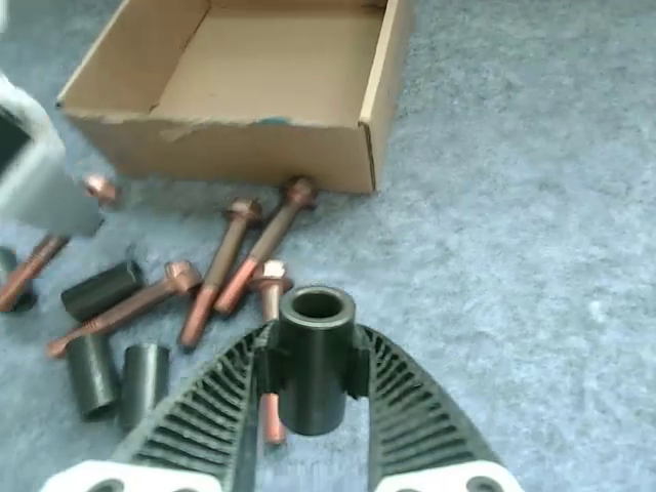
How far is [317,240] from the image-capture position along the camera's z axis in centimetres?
22.2

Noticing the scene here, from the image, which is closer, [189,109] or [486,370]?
[486,370]

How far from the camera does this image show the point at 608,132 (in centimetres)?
22.8

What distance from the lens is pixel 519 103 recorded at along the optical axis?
247 millimetres

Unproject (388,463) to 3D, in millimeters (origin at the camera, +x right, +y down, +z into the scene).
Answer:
(8, 37, 80)

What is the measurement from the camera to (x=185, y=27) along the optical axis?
303 millimetres

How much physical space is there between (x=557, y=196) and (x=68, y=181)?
0.667ft

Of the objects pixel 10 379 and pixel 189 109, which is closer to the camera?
pixel 10 379

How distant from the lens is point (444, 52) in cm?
27.5

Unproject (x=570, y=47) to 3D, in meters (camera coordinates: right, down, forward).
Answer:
(0.130, -0.112, 0.262)

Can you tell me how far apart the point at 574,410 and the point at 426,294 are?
6.9 centimetres

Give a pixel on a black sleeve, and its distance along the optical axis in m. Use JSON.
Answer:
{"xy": [312, 369], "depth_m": 0.111}

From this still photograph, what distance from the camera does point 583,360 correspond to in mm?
178

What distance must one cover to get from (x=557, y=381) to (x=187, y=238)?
178 mm

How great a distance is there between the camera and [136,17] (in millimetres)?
260

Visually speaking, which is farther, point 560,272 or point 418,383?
point 560,272

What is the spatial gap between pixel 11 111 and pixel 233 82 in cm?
15.9

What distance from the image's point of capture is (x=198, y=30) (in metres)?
0.316
